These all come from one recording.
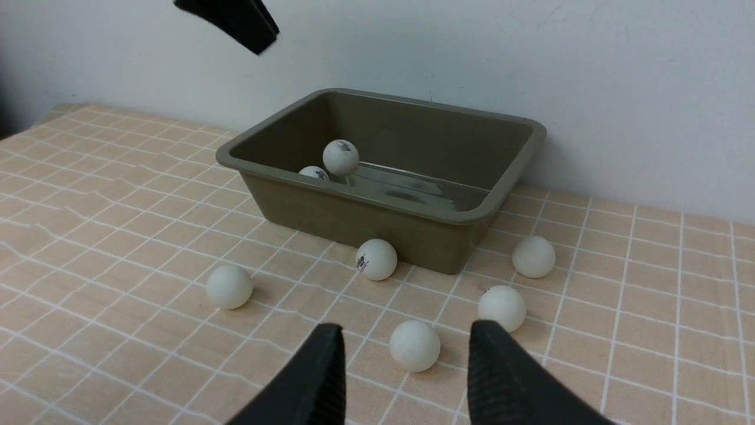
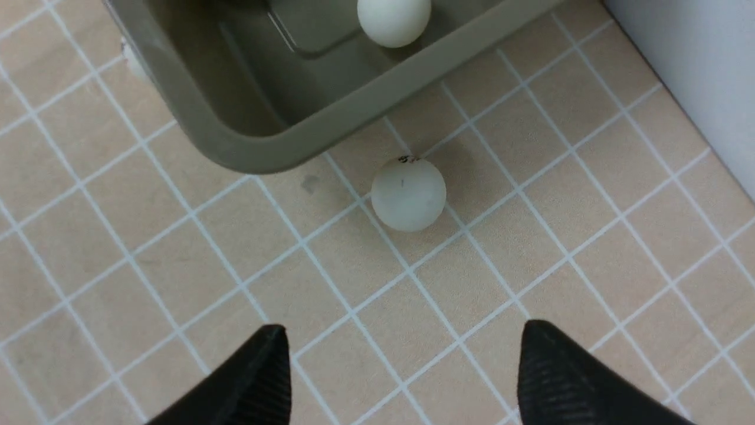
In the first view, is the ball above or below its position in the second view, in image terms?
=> Below.
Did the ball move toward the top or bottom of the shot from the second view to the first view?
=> Bottom.
